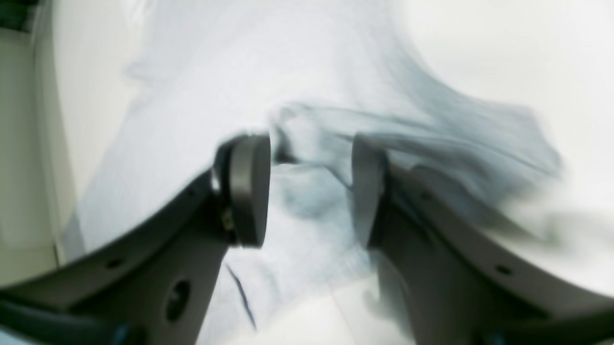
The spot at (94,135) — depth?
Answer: ~457 millimetres
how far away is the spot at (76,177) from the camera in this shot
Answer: ~505 millimetres
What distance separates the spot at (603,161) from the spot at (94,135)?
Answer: ~614 millimetres
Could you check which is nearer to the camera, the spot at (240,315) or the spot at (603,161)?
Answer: the spot at (603,161)
